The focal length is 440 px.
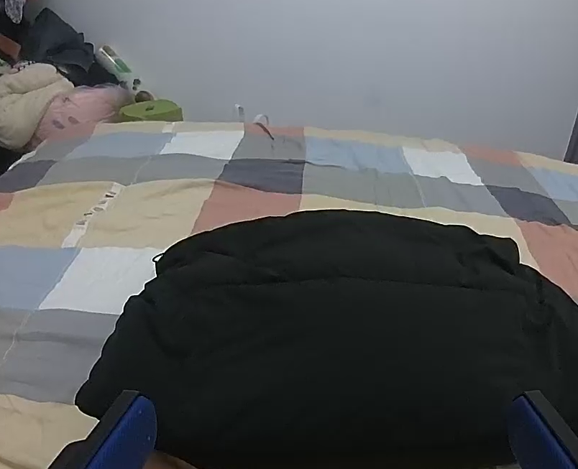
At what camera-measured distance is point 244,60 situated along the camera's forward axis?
6.793 feet

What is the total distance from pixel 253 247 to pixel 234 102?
6.025ft

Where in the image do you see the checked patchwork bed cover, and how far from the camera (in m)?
(3, 280), 0.633 m

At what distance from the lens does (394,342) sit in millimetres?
370

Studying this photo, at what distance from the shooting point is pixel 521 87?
2.001m

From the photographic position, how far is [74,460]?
78 mm

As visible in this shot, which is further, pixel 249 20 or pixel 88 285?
pixel 249 20

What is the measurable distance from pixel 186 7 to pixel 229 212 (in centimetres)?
158.7

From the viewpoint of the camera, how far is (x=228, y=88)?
215.0 cm

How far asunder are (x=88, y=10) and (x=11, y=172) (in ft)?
4.575

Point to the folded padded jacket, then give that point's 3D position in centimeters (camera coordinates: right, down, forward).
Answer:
(351, 342), at (5.3, 9.2, 36.8)

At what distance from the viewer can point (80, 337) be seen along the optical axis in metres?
0.545

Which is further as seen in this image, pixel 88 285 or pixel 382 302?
pixel 88 285

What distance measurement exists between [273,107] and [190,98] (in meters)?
0.436

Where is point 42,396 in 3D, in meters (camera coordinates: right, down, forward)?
(-0.313, 0.192, 0.465)

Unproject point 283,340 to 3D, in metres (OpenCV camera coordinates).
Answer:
(-0.005, 0.090, 0.371)

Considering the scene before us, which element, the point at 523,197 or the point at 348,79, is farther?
the point at 348,79

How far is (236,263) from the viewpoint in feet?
1.499

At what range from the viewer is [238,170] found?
3.266 ft
